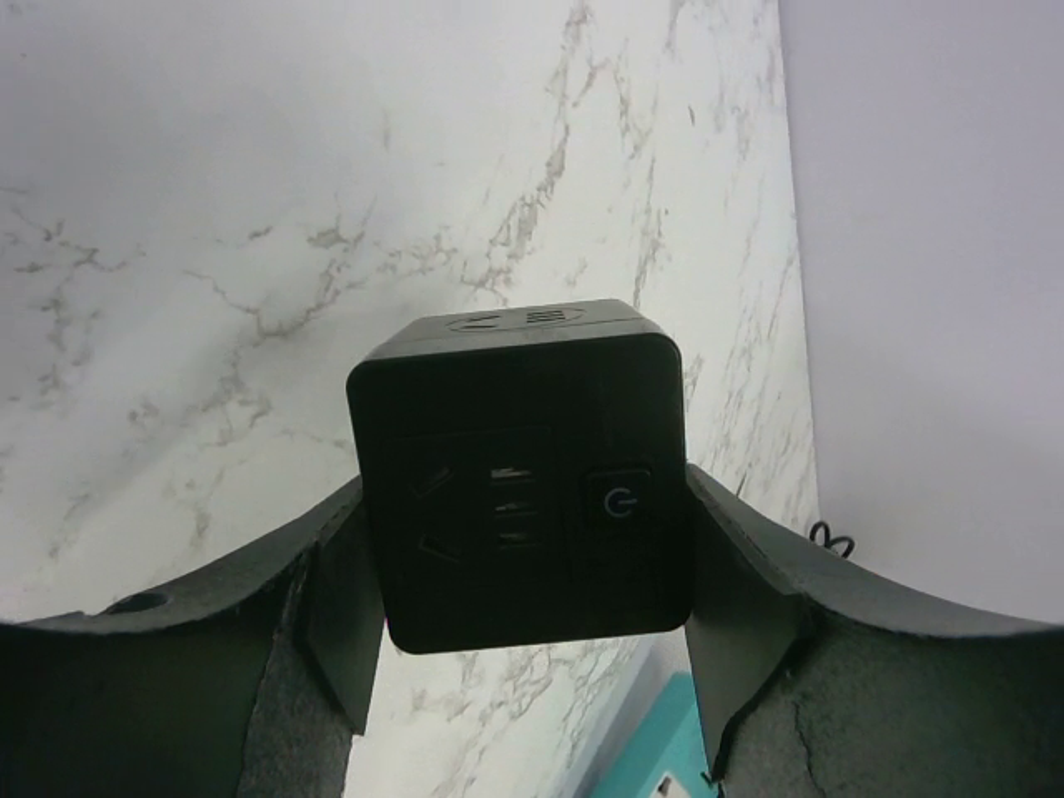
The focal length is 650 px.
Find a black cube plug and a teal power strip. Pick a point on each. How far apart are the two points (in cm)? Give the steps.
Black cube plug: at (519, 433), depth ≈ 11.7 cm
Teal power strip: at (662, 757), depth ≈ 36.7 cm
Difference across the image ≈ 20.9 cm
Depth difference = 36.7 - 11.7 = 25.0 cm
Distance = sqrt(difference across the image^2 + depth difference^2) = sqrt(20.9^2 + 25.0^2) = 32.6 cm
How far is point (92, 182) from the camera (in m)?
0.141
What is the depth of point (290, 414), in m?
0.188
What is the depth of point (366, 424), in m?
0.115
